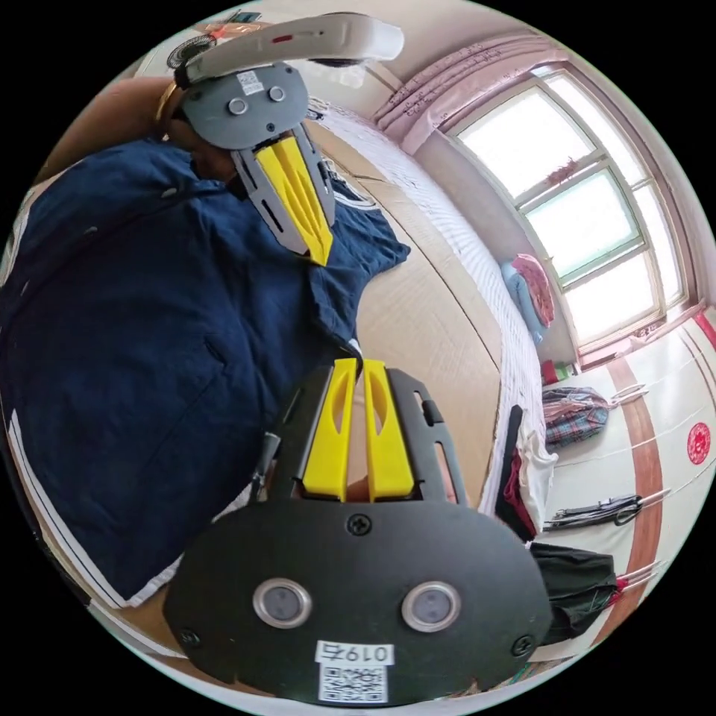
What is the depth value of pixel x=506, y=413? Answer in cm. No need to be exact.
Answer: Its depth is about 62 cm.
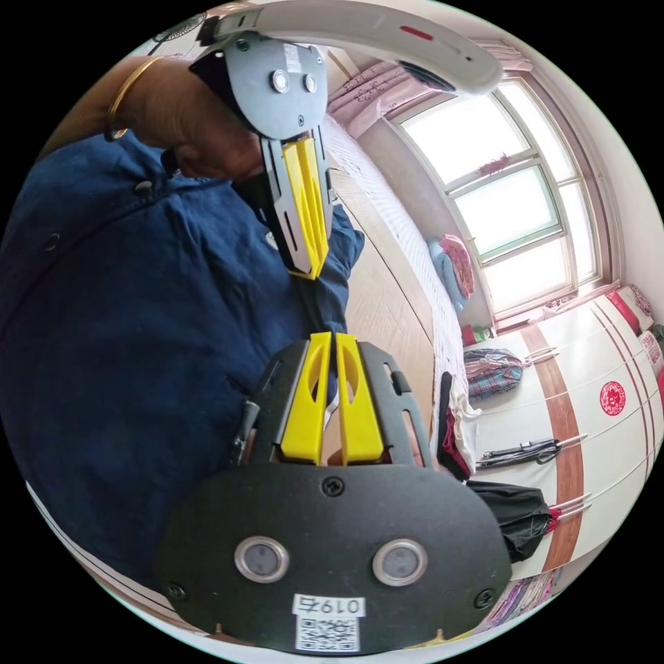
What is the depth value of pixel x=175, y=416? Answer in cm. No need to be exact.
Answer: Its depth is about 12 cm.
